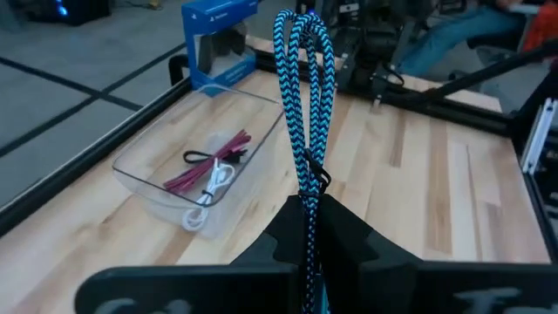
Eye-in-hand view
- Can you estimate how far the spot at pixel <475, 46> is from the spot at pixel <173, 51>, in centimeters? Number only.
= 255.8
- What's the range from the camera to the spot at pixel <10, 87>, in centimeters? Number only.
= 204.5
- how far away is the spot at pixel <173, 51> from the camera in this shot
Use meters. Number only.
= 2.666
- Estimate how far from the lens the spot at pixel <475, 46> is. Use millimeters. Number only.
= 2114
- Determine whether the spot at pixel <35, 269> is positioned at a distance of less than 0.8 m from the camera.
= yes
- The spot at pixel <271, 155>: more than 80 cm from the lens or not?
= no
